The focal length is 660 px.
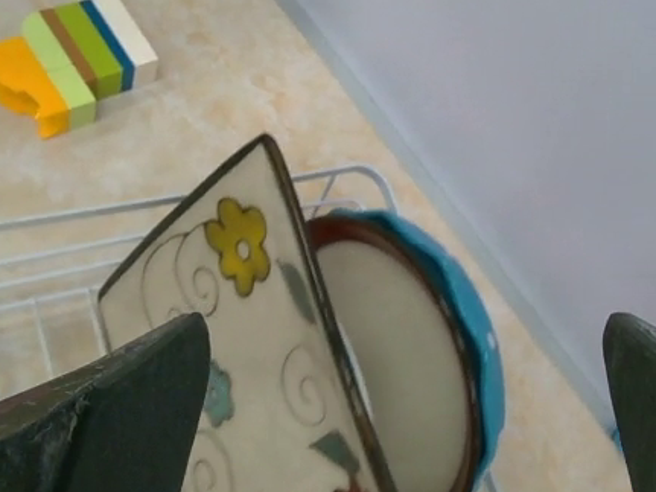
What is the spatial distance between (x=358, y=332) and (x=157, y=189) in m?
0.217

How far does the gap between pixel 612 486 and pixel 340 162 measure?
0.374 meters

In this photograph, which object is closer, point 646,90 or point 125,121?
point 646,90

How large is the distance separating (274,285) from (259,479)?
10.1cm

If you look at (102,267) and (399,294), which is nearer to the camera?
(399,294)

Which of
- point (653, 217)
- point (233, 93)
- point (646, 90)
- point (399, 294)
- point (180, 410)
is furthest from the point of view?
point (233, 93)

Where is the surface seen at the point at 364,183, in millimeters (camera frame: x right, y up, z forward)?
(34, 55, 580)

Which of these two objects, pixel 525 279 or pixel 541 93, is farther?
pixel 525 279

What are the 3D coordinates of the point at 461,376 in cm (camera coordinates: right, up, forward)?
(6.8, -6.6, 32.5)

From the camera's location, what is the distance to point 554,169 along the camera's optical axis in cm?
51.3

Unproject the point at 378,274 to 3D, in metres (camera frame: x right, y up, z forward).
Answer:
(0.029, -0.016, 0.363)

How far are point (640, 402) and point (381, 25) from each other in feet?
1.672

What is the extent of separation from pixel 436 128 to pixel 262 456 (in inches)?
14.03

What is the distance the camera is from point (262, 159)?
302 mm

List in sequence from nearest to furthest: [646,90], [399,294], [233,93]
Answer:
1. [399,294]
2. [646,90]
3. [233,93]

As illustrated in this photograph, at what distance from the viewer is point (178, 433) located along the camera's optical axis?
0.133 meters

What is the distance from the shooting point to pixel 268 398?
32.3cm

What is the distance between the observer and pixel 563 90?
472mm

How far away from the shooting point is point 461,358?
0.324m

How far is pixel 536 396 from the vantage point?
56.0 cm

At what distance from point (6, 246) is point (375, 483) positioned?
1.054ft

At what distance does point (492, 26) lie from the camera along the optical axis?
0.493 m

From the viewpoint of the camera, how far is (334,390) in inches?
11.14
